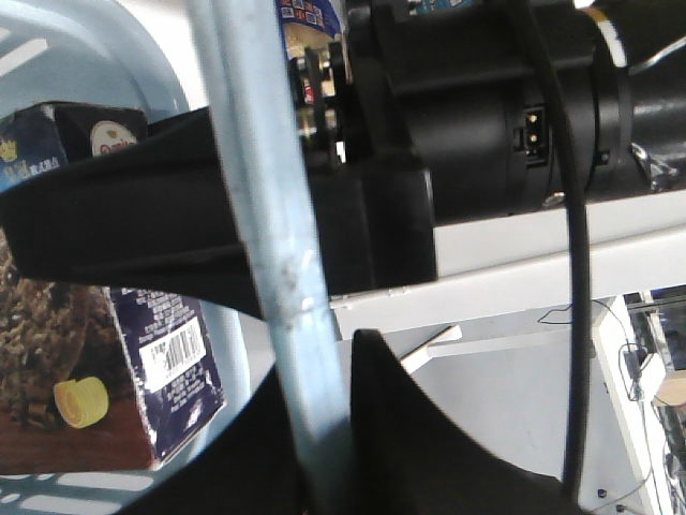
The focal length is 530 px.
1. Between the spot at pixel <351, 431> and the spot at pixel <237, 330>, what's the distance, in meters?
Measured in 3D, the distance from the spot at pixel <351, 431> to the spot at pixel <237, 330> is 0.174 m.
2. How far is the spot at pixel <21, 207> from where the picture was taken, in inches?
The range from the camera to the spot at pixel <21, 207> is 5.1 in.
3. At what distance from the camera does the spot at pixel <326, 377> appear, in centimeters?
The estimated depth of the spot at pixel <326, 377> from the camera is 8.3 cm.
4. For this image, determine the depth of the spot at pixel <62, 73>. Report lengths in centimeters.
The distance between the lens and the spot at pixel <62, 73> is 24.5 cm.
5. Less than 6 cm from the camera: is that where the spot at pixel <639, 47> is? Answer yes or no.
no
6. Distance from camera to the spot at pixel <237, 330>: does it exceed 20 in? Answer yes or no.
no
